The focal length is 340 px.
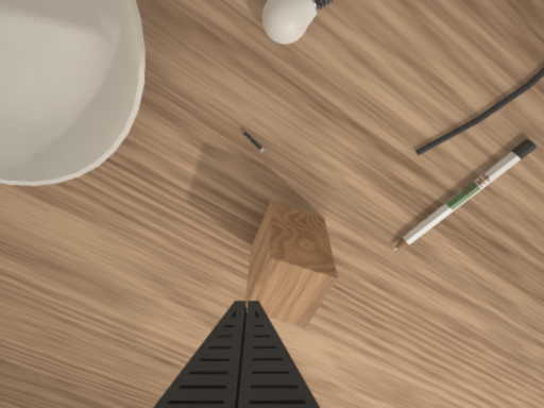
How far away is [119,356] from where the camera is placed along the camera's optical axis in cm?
36.1

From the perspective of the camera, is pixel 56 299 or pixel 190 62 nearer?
pixel 190 62

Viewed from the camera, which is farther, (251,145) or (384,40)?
(251,145)

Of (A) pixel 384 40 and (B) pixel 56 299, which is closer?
(A) pixel 384 40

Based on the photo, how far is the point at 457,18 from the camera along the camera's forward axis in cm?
19.9

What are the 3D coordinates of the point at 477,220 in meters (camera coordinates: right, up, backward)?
(0.163, -0.013, -0.269)

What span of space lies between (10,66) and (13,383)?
365mm

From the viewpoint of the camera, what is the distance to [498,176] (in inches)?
9.83

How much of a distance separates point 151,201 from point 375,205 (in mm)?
174

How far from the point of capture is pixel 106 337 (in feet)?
1.133

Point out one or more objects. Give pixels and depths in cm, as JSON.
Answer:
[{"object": "pencil", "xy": [468, 191], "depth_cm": 24.8}, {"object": "bulb", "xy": [289, 18], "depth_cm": 17.7}, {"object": "block", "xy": [290, 265], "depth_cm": 20.5}, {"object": "bolt", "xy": [254, 142], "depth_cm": 23.5}]

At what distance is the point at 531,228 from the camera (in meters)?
0.272

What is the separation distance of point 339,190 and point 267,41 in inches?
4.55

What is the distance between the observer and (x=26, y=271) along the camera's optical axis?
30.2 centimetres

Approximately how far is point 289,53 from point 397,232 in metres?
0.162

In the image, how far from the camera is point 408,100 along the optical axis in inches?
8.76

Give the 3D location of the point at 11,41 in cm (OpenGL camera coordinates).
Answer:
(-15.7, 9.8, -20.4)

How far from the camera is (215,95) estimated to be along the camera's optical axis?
0.729ft
